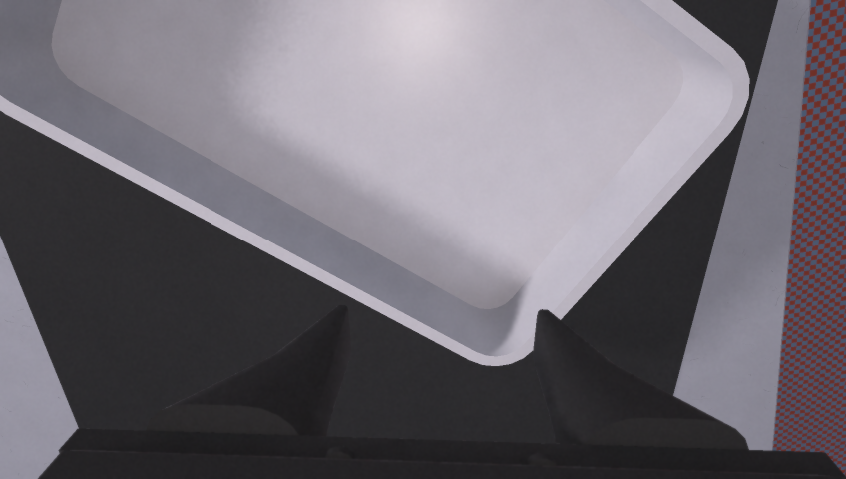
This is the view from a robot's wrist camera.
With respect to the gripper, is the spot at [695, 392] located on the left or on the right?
right
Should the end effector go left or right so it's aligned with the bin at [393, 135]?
left
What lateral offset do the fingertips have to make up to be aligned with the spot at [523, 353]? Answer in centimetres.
right 4.7 cm
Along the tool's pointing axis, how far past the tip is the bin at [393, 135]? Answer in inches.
6.6 in
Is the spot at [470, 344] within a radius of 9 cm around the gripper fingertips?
no
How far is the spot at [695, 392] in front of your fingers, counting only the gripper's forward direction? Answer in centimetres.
17.6 cm
